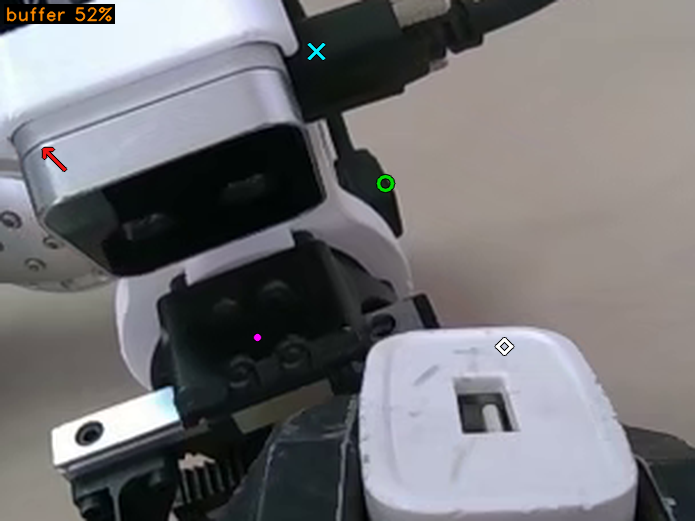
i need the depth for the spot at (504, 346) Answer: The z-distance from the camera to the spot at (504, 346) is 9.0 cm.
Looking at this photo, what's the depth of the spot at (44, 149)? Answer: Seen from the camera, the spot at (44, 149) lies at a depth of 13.4 cm.
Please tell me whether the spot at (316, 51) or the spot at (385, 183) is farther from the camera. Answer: Between the spot at (385, 183) and the spot at (316, 51), the one that lies farther from the camera is the spot at (385, 183).
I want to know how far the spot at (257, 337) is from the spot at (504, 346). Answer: The direct distance between the spot at (257, 337) and the spot at (504, 346) works out to 9.1 cm.
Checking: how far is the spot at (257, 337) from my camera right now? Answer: The distance between the lens and the spot at (257, 337) is 17.5 cm.
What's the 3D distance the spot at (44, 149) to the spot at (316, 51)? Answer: The spot at (316, 51) lies at a distance from the spot at (44, 149) of about 4.8 cm.
